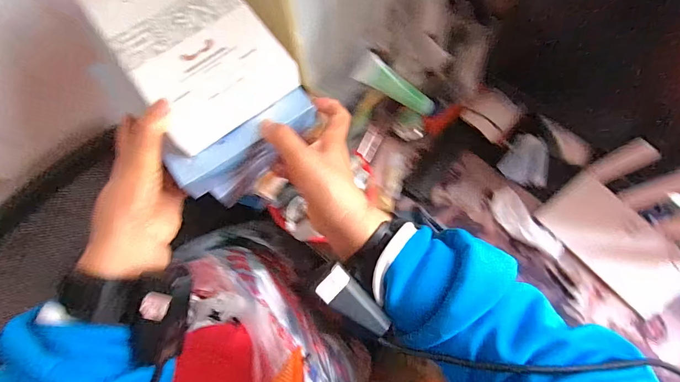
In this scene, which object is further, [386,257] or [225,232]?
[225,232]

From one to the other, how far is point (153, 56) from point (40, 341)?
0.722ft

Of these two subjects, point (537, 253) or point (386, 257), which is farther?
point (537, 253)

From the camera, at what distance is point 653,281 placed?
0.527 metres

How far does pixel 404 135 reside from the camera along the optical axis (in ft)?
2.046

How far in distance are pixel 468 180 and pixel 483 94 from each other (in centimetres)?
15.6

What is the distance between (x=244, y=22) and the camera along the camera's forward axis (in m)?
0.286

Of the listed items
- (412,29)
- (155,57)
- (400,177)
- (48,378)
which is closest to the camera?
(48,378)

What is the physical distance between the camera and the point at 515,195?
1.932 ft

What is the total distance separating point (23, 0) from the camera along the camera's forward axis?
0.390 m

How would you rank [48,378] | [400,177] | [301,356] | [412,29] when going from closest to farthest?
[48,378], [301,356], [412,29], [400,177]

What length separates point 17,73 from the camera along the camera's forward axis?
0.418 metres

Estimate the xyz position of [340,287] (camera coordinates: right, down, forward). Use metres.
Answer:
(0.001, 0.073, 0.263)

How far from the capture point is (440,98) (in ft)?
1.952

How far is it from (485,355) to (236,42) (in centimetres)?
30.4

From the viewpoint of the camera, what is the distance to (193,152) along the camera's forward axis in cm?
29.0

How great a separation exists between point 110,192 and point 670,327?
742 mm

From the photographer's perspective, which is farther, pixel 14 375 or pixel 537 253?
pixel 537 253

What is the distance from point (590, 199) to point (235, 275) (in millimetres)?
574

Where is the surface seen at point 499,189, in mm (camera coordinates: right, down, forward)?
(271, -3, 595)

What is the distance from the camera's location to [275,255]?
0.685 meters

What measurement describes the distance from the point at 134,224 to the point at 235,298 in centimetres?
33.7

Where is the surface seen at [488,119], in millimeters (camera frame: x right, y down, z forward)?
(262, -126, 617)
